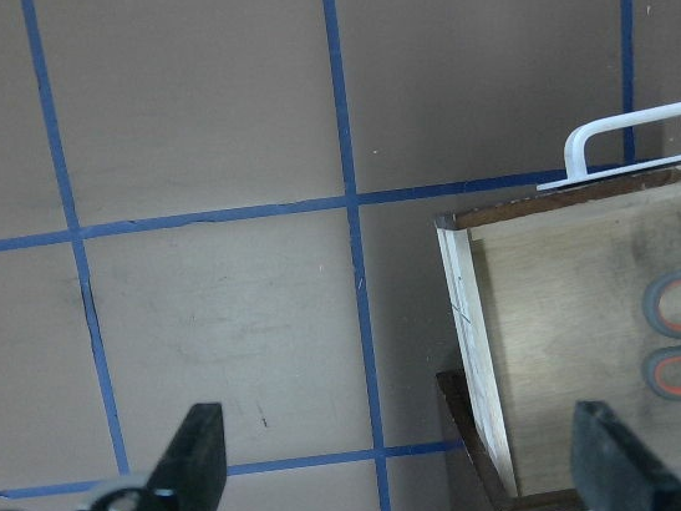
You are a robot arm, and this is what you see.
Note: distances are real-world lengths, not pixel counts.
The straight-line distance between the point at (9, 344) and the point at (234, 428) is 212 millimeters.
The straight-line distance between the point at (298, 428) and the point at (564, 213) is 303 millimeters.
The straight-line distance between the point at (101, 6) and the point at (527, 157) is 369 millimeters.
